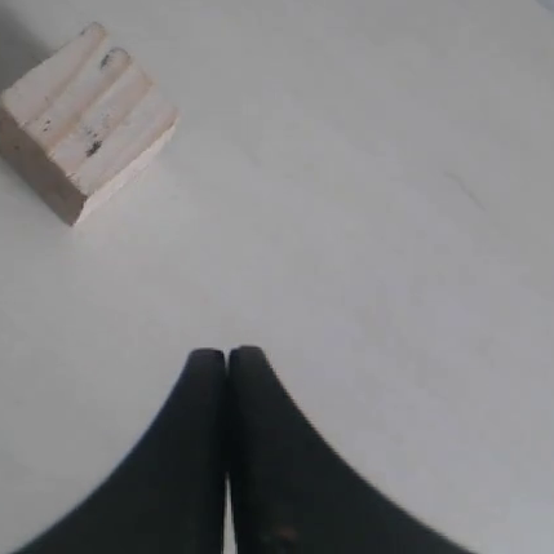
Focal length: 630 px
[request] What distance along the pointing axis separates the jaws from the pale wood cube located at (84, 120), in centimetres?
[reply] Around 12.8 centimetres to go.
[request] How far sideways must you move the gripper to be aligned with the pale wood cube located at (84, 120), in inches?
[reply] Approximately 1.9 inches left.
